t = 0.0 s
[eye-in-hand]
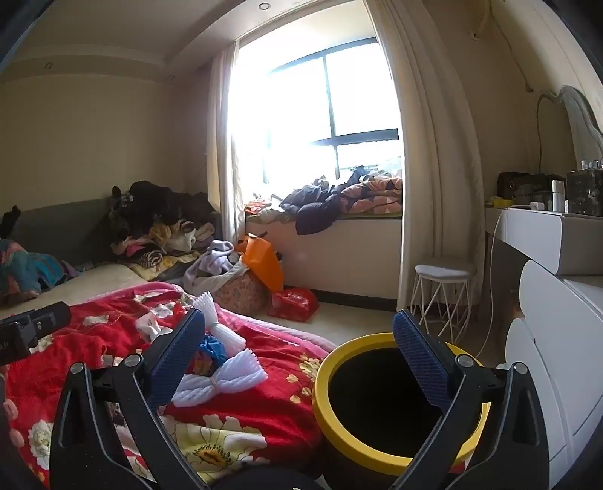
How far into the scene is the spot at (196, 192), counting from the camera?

About 2.45m from the camera.

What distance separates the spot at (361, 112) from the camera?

Depth: 2.06m.

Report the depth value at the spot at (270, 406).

0.27m, roughly.

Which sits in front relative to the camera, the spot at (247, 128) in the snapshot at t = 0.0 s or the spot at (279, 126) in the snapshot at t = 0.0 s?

Going with the spot at (247, 128) in the snapshot at t = 0.0 s.

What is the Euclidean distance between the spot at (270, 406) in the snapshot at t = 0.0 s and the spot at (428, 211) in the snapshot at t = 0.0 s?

Somewhere around 1.28m.

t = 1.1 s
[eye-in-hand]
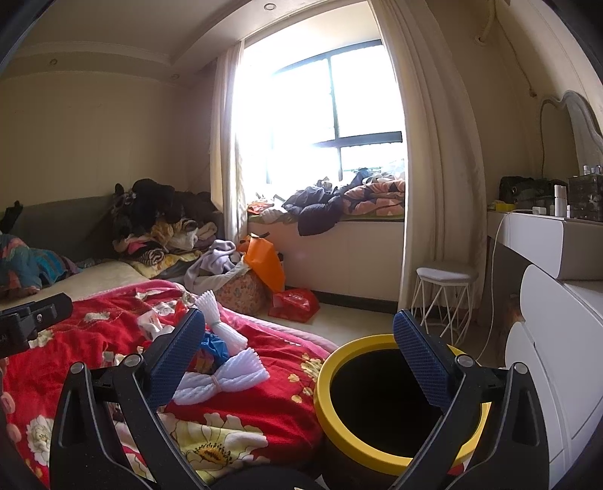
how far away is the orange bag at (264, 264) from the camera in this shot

1.68m.

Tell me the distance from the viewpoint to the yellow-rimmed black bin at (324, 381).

0.27m or so.

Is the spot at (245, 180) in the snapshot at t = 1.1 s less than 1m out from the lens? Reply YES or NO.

NO.

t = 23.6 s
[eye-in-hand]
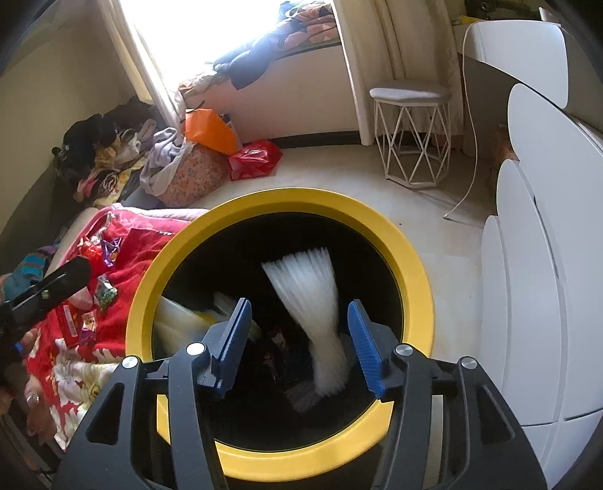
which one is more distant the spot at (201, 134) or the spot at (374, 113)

That's the spot at (201, 134).

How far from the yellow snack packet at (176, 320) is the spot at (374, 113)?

~1.10m

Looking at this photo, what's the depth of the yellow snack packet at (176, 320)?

Close to 0.21m.

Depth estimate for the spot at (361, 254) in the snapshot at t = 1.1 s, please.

The camera is 1.58m from the spot at (361, 254) in the snapshot at t = 1.1 s.

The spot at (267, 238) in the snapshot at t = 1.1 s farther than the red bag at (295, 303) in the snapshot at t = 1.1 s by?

That's about 0.40m.

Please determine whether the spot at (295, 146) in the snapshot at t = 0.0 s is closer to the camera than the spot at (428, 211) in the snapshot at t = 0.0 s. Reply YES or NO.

NO.

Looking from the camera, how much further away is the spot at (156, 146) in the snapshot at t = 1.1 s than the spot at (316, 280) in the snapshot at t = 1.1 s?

0.37m, approximately.

